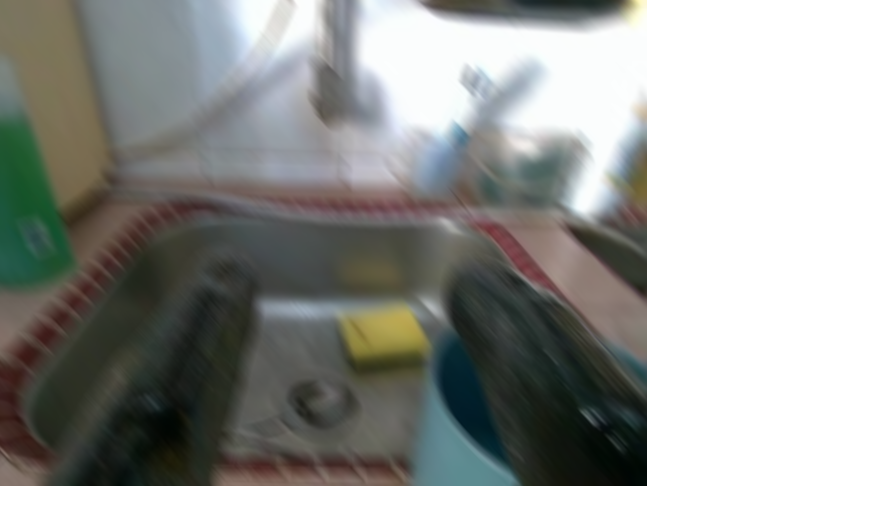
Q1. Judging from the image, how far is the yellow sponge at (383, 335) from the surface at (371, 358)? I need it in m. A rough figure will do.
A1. 0.03

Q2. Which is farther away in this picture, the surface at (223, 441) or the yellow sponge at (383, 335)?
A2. yellow sponge at (383, 335)

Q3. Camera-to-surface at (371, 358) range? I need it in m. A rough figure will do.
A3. 0.48

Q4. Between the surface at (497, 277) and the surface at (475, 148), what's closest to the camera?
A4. surface at (497, 277)

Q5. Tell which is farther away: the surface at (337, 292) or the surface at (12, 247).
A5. surface at (337, 292)

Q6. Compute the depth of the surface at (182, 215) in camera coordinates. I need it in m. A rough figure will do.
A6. 0.48

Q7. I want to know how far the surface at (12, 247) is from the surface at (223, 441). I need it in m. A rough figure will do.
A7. 0.33

